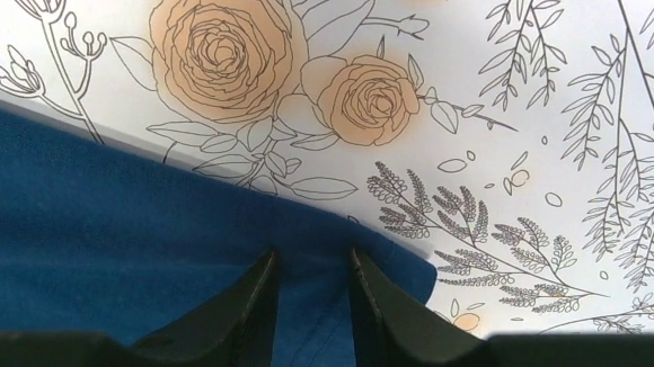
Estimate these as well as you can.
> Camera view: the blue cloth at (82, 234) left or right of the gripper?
Pretty sure it's left.
